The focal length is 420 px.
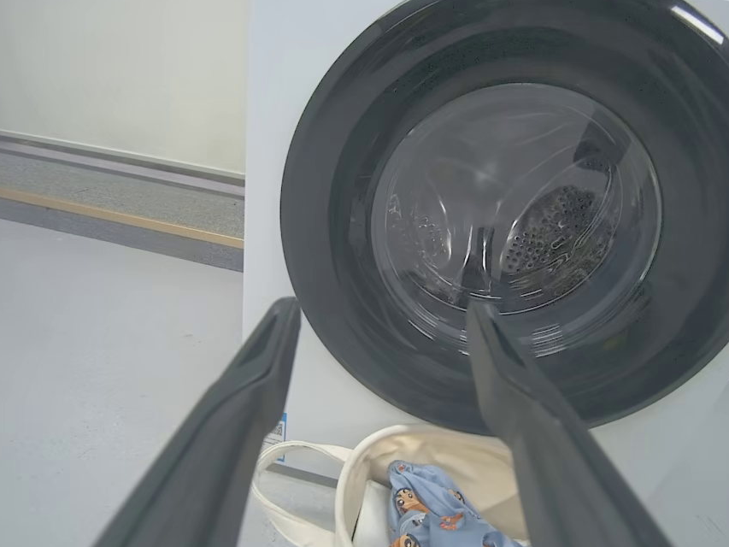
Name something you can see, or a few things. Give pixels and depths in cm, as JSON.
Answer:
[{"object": "door", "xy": [536, 215], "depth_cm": 45.2}, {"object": "clothes", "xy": [442, 532], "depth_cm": 40.2}]

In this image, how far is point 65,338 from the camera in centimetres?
97.3

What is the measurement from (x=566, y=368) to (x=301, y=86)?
0.422 m

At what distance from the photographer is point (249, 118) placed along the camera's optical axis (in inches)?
18.12

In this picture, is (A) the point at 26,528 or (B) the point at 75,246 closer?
(A) the point at 26,528

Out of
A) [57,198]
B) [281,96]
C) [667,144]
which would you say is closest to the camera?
[667,144]

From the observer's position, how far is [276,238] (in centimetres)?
52.6

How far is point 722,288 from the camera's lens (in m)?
0.380

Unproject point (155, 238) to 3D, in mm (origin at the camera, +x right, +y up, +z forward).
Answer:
(-654, 110, 1351)

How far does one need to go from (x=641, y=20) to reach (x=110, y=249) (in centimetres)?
148.5

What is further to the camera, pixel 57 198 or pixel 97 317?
pixel 57 198

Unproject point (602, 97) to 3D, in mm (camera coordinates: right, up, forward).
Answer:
(217, 162, 361)

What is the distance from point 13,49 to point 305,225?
165.3cm

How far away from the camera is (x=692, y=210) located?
37.1cm

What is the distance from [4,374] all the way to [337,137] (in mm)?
870

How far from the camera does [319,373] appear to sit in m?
0.589

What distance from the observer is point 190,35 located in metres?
1.277

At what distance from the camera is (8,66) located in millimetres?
1473
